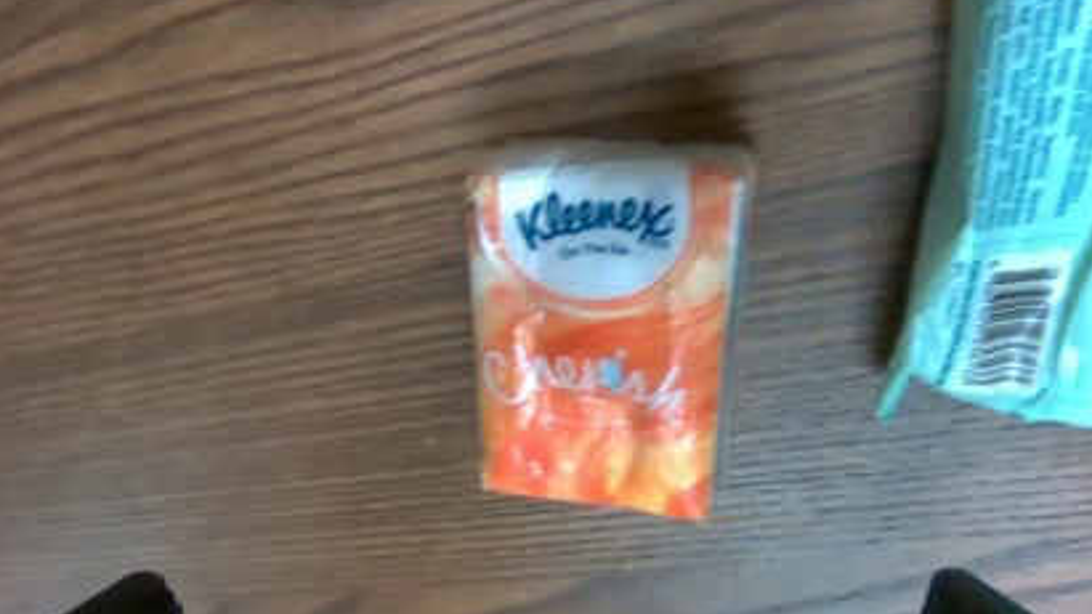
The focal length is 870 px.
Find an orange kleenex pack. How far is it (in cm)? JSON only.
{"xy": [607, 243], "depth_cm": 15.6}
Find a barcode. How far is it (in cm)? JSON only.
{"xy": [1018, 296], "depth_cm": 14.7}
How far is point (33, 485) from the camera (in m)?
0.266
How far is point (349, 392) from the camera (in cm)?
21.9
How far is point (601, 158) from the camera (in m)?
0.158
